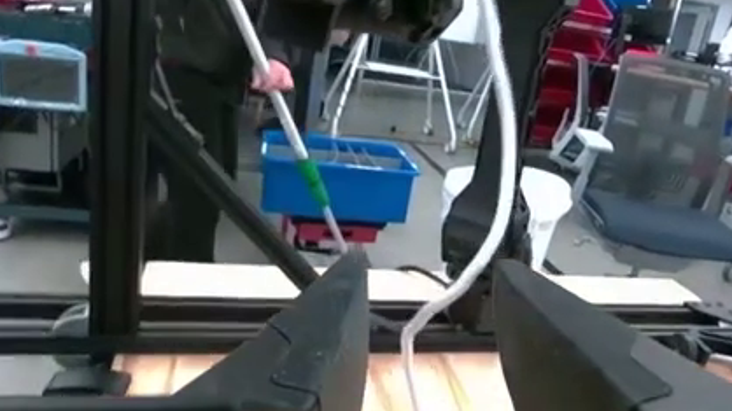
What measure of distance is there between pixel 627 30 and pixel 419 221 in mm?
2385

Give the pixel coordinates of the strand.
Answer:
(503, 98)

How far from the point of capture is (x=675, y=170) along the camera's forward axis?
227.4 cm

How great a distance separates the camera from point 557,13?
18.61 inches

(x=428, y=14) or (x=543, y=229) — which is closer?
(x=428, y=14)

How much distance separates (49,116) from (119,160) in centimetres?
196.0

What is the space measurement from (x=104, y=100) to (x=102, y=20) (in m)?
0.060

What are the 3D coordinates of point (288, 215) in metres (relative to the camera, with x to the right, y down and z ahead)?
(-0.276, 0.035, 2.029)

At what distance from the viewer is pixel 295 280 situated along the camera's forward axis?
531mm

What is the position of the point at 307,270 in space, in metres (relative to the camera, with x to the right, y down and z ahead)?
(-0.054, 0.060, 0.533)

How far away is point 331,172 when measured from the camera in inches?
75.39

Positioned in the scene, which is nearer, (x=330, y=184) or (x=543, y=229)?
(x=543, y=229)

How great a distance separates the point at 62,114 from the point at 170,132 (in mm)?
1978

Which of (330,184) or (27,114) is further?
(27,114)

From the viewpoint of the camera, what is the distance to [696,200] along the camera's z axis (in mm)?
2261

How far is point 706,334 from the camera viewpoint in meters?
0.647

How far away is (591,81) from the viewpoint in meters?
3.738

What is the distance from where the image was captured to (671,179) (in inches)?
89.39
